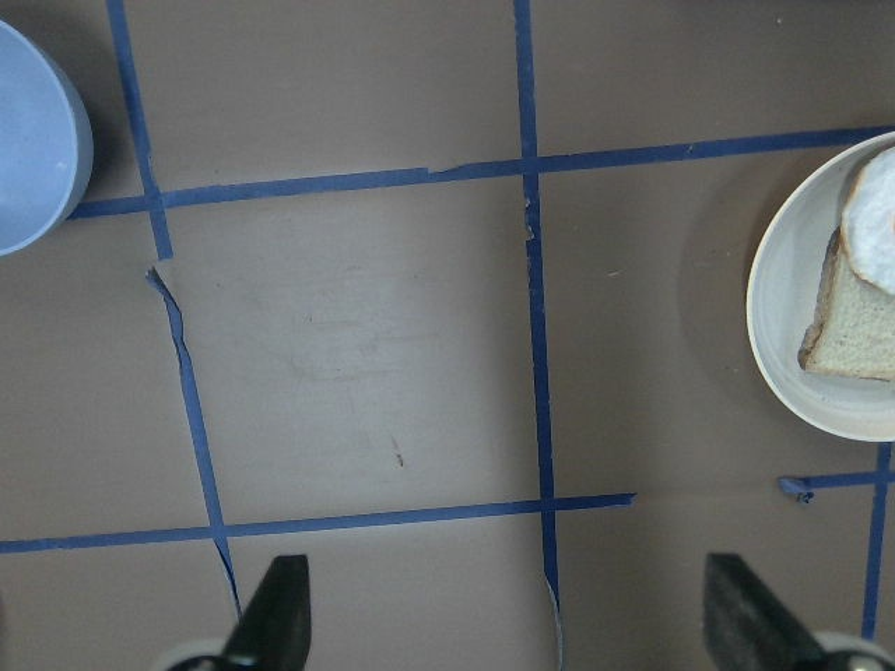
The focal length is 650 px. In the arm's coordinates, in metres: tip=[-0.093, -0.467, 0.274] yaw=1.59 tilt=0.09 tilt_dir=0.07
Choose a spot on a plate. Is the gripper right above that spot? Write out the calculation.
Plate: pixel (778, 306)
Going straight down, the gripper lands at: (470, 337)
Error right in the image ≈ 0.200 m
Error up in the image ≈ 0.019 m
Image right, in the arm's axes = (cos(yaw), sin(yaw)) = (cos(1.59), sin(1.59)) = (-0.019, 1.000)
Image up, in the arm's axes = (-sin(yaw), cos(yaw)) = (-1.000, -0.019)
Move = error right × image right + error up × image up = 0.200 × (-0.019, 1.000) + 0.019 × (-1.000, -0.019) = (-0.023, 0.200) m
Target = tip + move = (-0.093, -0.467) + (-0.023, 0.200) = (-0.116, -0.267) m
Length of the move = √((-0.023)² + 0.200²) = 0.201 m
Lined up (within 0.02 m)? 0.201 ≥ 0.02, so no
